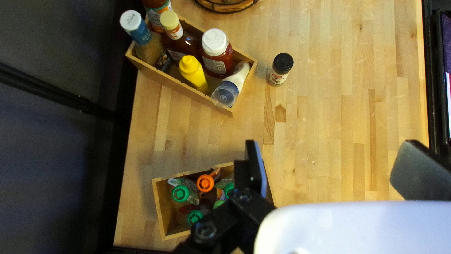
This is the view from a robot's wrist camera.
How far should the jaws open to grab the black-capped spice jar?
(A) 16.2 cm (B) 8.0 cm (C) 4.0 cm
C
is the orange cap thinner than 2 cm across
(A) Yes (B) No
B
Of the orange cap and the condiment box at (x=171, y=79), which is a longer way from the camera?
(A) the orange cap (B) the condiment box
B
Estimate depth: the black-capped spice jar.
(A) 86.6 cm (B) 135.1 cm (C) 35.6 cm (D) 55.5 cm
D
